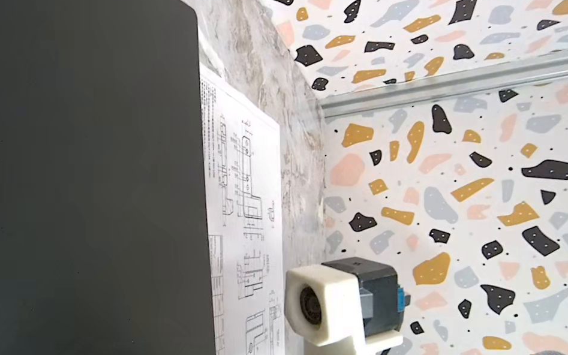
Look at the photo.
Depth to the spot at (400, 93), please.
754 mm
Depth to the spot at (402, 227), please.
741 mm
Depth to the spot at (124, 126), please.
211 mm
